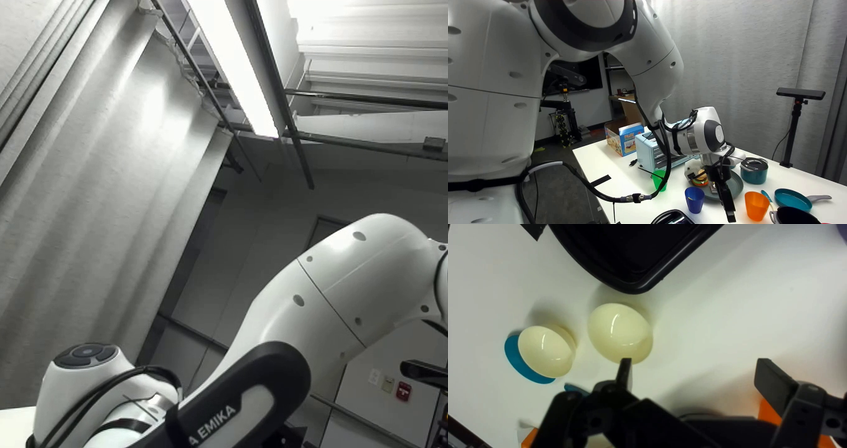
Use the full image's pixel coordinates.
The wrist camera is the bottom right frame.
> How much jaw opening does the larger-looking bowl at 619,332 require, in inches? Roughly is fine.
3 in
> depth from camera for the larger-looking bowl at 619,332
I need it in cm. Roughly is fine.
30 cm
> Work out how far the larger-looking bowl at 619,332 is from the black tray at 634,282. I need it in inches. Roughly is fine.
3 in
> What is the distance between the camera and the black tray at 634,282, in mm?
235 mm
